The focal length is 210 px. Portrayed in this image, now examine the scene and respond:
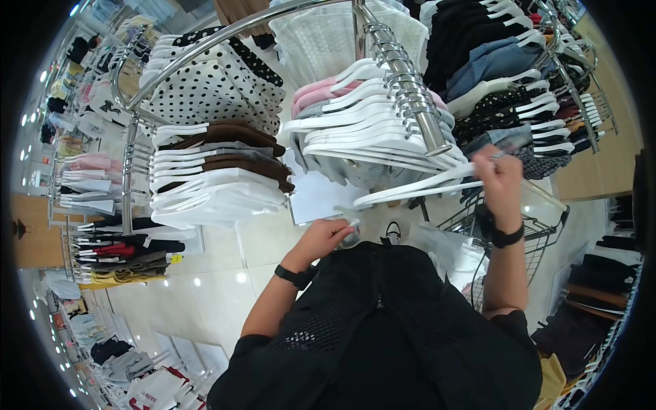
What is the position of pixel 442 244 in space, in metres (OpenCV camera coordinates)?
(0.382, 0.145, 0.633)

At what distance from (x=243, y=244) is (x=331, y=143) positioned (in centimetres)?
139.6

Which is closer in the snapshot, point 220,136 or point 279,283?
point 279,283

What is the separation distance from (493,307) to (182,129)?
822mm

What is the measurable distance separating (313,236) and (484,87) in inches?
23.94

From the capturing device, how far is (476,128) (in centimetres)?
46.4

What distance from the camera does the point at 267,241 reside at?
1.61m

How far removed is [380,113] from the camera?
1.070 feet

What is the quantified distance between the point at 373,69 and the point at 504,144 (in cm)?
40.4

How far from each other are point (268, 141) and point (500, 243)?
66.6 cm

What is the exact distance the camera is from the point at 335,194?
129.2 centimetres

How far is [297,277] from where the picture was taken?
43.9 cm

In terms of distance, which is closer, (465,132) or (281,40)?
(281,40)

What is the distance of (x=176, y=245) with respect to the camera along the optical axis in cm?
125.6

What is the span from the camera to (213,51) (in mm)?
360

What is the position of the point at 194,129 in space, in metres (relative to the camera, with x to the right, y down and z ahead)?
(-0.357, -0.191, 0.443)

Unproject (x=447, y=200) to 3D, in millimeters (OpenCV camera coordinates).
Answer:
(904, -8, 1443)

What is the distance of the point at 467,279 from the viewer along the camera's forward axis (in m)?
0.56

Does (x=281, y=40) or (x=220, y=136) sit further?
(x=220, y=136)

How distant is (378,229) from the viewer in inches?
55.39

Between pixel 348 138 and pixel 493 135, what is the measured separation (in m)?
0.41
